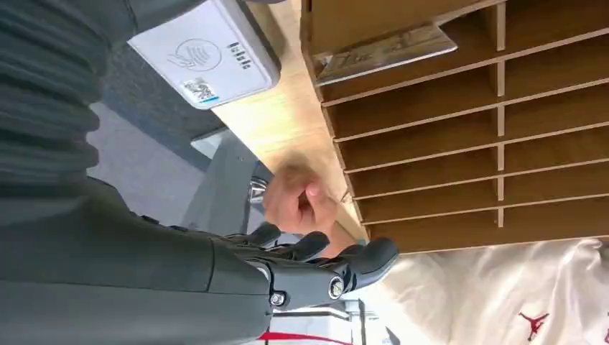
Please tell me whether the white card reader at x=204, y=54 or the spot at x=149, y=150 is farther from the camera.
a) the white card reader at x=204, y=54
b) the spot at x=149, y=150
=> b
does the spot at x=238, y=185 exceed 3000 millimeters in distance from the camera
a) Yes
b) No
=> b
Which is farther away in this picture, the spot at x=257, y=99 or the spot at x=457, y=323?
a) the spot at x=457, y=323
b) the spot at x=257, y=99
=> a
Is the separation between the spot at x=437, y=48 and the camera under 250 millimeters?
a) No
b) Yes
=> b
Report the depth value at the spot at x=173, y=162.
a) 1168 millimeters
b) 2869 millimeters
c) 4495 millimeters
d) 1831 millimeters
=> d
